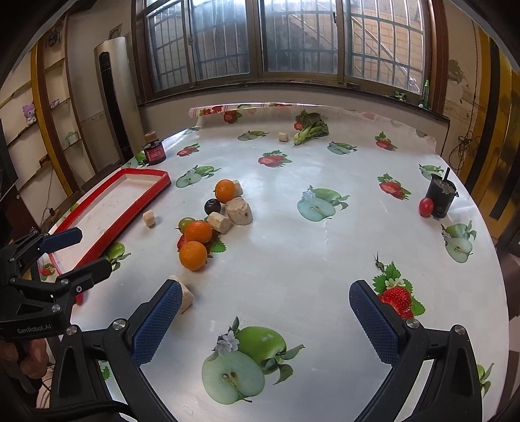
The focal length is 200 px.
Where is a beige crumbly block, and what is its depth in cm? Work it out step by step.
Pixel: (237, 208)
Opposite edges: (234, 198), (243, 225)
Size in the image = √((243 − 234)² + (225 − 198)²) = 28 px
True size ≈ 4.0 cm
Depth = focal length × true size ÷ size in the image = 200 × 4.0 ÷ 28 = 28.6 cm
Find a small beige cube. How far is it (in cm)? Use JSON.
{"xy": [149, 217], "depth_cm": 28.4}
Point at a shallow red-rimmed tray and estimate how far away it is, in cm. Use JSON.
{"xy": [103, 214], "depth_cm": 32.9}
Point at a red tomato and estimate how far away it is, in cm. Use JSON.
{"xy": [426, 207], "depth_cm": 26.4}
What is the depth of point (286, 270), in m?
0.229
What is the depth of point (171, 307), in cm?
9.1
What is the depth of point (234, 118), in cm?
64.4
